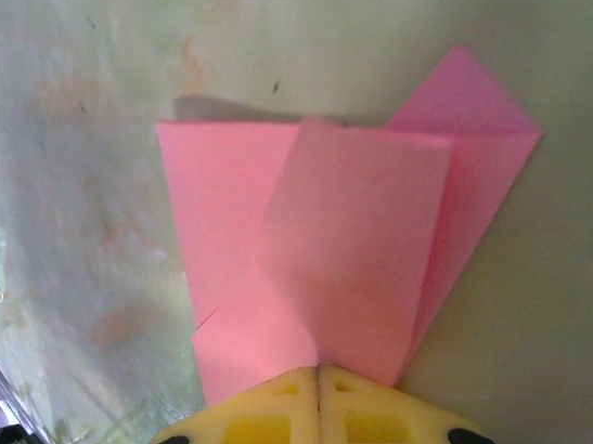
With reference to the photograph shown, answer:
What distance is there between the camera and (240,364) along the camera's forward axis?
117 mm

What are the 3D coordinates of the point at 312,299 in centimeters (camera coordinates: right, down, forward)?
(0.3, 1.6, 8.7)

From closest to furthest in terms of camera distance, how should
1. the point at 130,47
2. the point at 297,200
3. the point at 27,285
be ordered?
the point at 297,200, the point at 130,47, the point at 27,285

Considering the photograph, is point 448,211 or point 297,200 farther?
point 297,200

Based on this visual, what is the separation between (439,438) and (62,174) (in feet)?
0.555

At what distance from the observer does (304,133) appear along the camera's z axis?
7.6 cm

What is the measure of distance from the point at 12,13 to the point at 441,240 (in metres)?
0.180

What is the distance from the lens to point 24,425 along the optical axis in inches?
20.49

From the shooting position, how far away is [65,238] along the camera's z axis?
19.4cm

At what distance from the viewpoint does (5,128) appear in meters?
0.209

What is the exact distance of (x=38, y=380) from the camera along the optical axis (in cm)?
36.1

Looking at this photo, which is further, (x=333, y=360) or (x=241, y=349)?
(x=241, y=349)

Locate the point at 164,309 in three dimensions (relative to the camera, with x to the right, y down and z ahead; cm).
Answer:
(-4.4, 2.9, 14.3)

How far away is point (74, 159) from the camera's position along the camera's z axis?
160 millimetres

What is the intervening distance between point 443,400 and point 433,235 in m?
0.032

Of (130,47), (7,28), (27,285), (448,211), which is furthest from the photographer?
(27,285)

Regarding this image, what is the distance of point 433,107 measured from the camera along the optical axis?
6.0cm

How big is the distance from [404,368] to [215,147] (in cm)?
6.0

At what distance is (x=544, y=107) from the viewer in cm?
5.0

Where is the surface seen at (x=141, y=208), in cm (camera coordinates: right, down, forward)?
(-4.8, -0.4, 13.3)

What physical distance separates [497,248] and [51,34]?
152 mm

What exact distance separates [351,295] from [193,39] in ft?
0.210

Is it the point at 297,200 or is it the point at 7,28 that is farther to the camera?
the point at 7,28
